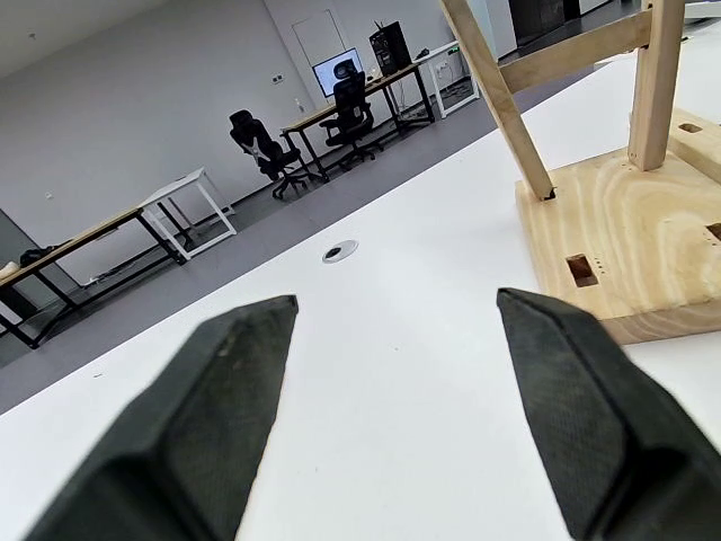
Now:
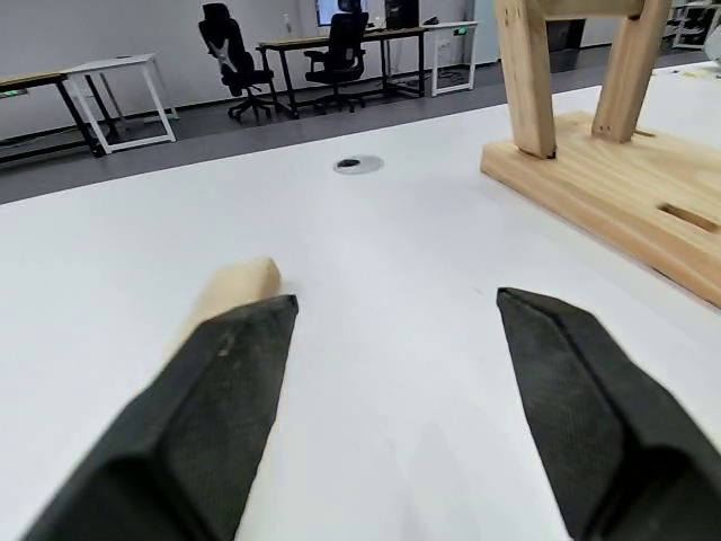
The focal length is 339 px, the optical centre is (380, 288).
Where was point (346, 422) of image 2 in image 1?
[310, 463]
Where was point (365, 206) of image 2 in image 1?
[344, 285]
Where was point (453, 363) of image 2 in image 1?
[381, 408]
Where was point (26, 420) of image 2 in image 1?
hidden
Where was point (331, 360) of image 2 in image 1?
[306, 421]
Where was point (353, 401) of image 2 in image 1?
[315, 449]
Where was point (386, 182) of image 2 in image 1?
[362, 257]
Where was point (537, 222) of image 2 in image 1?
[467, 268]
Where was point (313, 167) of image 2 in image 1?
[311, 257]
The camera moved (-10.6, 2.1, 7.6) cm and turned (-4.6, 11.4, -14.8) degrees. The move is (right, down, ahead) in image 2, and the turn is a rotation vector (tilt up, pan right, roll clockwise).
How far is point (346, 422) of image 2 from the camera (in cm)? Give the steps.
Match in image 1: (310, 463)
Lens distortion: small
Without the rotation = (310, 463) rotated by (4.6, -11.4, 14.8) degrees = (198, 409)
Parallax in x = 198 - 346 = -148 px
Pixels from centre = 198 - 380 = -182 px
Depth = (focal length * move right - pixels from centre * move ahead) / parallax = (339 * (-10.6) - (-182) * 7.6) / (-148) = (-3593.4 - (-1383.2)) / (-148) = -2210.2 / (-148) = 14.9 cm
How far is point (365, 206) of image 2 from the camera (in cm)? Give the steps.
Match in image 1: (344, 285)
Lens distortion: small
Without the rotation = (344, 285) rotated by (4.6, -11.4, 14.8) degrees = (279, 239)
Parallax in x = 279 - 365 = -86 px
Pixels from centre = 279 - 380 = -101 px
Depth = (focal length * move right - pixels from centre * move ahead) / parallax = (339 * (-10.6) - (-101) * 7.6) / (-86) = (-3593.4 - (-767.6)) / (-86) = -2825.8 / (-86) = 32.9 cm
